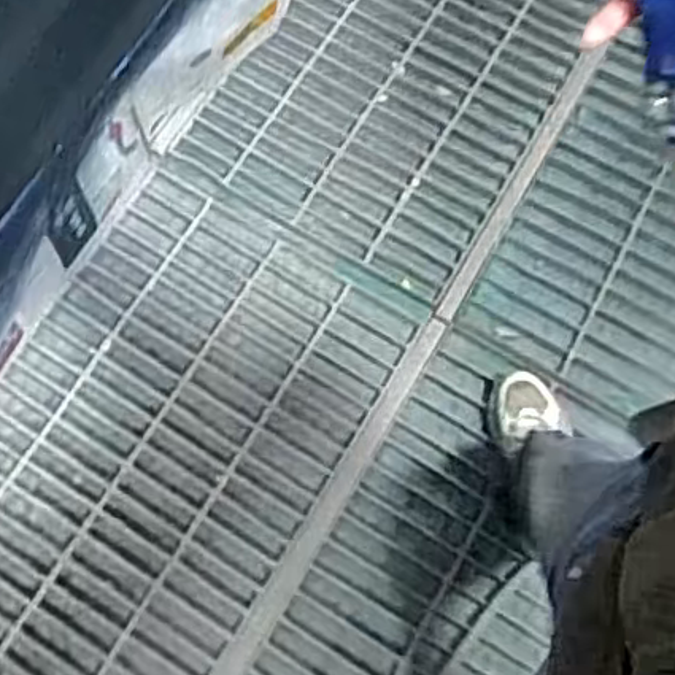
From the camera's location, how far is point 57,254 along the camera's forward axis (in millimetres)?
1483

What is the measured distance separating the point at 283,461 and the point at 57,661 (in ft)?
1.394

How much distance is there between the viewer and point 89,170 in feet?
4.690

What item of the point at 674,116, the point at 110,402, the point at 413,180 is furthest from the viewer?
the point at 413,180

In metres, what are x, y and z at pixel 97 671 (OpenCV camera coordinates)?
(-0.338, 0.467, 1.402)

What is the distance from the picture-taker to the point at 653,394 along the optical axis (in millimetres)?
1568

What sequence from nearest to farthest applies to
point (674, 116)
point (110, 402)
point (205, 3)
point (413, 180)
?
point (674, 116) → point (205, 3) → point (110, 402) → point (413, 180)

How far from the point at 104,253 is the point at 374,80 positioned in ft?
1.881

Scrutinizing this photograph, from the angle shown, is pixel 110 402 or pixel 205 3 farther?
pixel 110 402

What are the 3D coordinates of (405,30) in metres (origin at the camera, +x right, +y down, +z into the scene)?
(0.125, -0.561, 1.784)

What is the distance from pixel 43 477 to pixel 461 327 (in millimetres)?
690

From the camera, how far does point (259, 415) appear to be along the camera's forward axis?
4.999 feet

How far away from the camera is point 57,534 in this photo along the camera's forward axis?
1450 millimetres

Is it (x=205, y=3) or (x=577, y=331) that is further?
(x=577, y=331)

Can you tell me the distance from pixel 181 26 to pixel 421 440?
28.31 inches

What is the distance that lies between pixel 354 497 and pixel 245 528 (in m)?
0.171

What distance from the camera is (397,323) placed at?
159.8 cm

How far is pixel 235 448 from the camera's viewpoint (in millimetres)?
1502

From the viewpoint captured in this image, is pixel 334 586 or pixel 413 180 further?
pixel 413 180

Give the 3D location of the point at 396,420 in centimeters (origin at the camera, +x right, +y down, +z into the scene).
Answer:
(8.9, 12.6, 155.2)

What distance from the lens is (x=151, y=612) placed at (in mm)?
1432

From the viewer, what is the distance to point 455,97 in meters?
1.739

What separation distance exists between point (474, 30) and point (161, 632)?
1.173 meters
